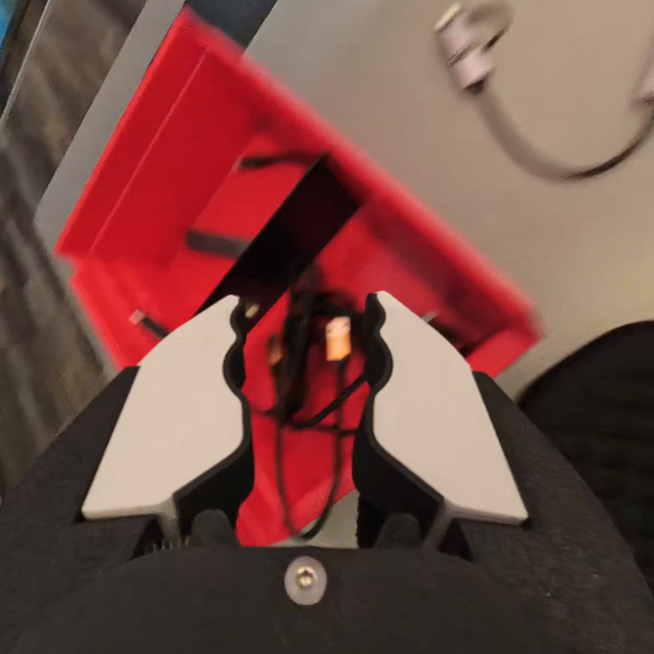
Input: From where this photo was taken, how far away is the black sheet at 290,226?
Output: It's 23.9 centimetres away.
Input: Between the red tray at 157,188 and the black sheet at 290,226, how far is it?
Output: Roughly 15.2 centimetres in a straight line.
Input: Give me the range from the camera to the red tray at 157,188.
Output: It's about 31.0 centimetres away.
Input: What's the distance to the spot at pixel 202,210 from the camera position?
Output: It's 35.4 centimetres away.
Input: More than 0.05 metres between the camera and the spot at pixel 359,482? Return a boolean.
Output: true
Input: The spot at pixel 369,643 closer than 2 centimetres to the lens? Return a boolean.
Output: false
